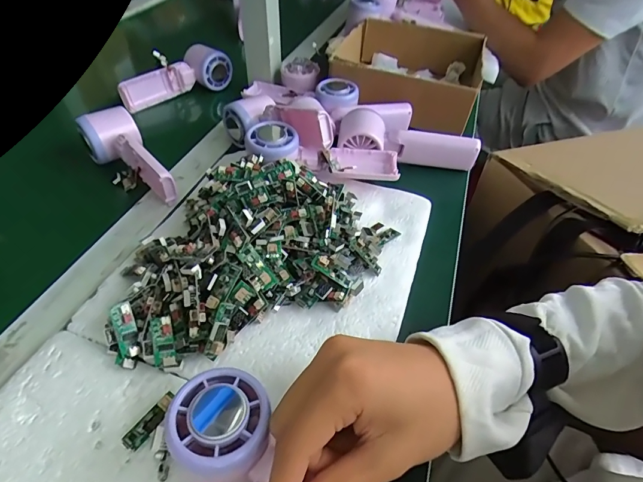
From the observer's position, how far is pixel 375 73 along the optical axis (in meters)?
0.533

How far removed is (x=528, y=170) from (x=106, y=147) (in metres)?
0.505

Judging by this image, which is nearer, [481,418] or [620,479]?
[481,418]

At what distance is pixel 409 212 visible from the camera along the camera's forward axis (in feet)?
1.354

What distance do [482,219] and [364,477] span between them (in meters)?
0.399

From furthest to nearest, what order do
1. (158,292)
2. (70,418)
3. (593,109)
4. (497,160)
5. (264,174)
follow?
(593,109) > (497,160) > (264,174) > (158,292) > (70,418)

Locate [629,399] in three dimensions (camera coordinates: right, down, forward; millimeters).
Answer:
(220, 113, 278)

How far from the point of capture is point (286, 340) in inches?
12.04

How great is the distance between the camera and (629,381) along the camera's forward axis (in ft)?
0.905

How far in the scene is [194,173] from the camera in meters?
0.454

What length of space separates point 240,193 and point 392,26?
523 mm

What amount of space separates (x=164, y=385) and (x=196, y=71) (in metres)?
0.467

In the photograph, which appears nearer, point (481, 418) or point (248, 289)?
point (481, 418)

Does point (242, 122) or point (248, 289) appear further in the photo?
point (242, 122)

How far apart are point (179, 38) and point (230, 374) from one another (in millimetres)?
1113

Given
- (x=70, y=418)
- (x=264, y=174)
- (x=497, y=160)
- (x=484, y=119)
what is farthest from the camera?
(x=484, y=119)

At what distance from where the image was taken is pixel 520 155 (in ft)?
1.642

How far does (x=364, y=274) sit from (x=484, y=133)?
74.1cm

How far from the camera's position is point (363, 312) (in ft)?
1.074

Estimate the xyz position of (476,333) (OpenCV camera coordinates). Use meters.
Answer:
(0.098, 0.059, 0.245)

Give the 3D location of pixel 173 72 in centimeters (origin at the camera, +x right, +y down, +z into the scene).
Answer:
(-21.5, -24.5, 56.6)

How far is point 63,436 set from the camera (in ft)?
0.825

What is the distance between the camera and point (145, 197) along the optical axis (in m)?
0.427
